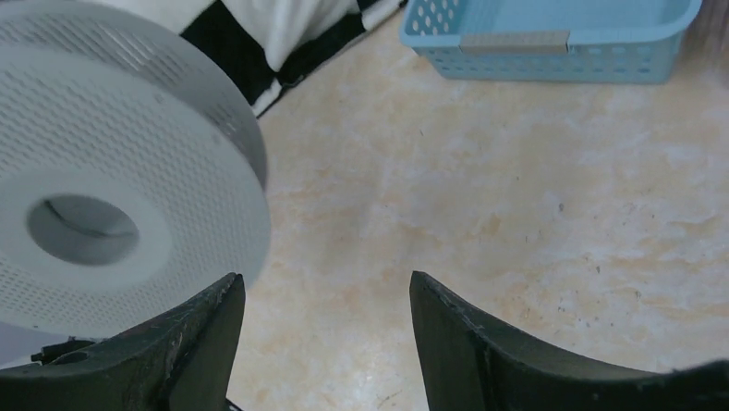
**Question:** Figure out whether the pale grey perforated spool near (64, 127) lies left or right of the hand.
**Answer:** Left

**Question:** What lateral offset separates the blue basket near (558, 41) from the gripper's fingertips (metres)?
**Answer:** 0.158 metres right

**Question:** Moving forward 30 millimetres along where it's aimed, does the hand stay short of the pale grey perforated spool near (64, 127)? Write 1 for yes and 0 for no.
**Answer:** 1

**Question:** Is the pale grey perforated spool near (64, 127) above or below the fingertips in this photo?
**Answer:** Above

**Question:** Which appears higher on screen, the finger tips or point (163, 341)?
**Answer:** The finger tips

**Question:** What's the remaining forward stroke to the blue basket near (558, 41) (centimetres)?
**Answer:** 19.4 centimetres

